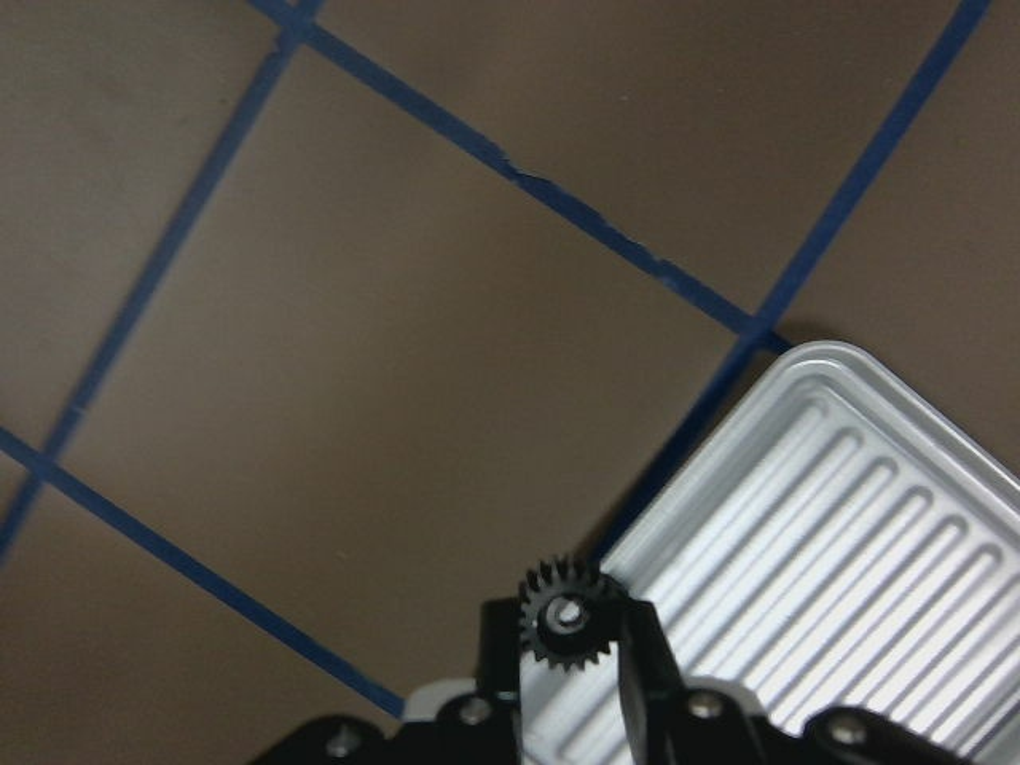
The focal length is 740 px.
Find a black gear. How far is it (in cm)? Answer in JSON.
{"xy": [568, 625], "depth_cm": 15.5}
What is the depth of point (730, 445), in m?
0.33
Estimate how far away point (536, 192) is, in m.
0.33
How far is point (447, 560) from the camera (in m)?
0.35
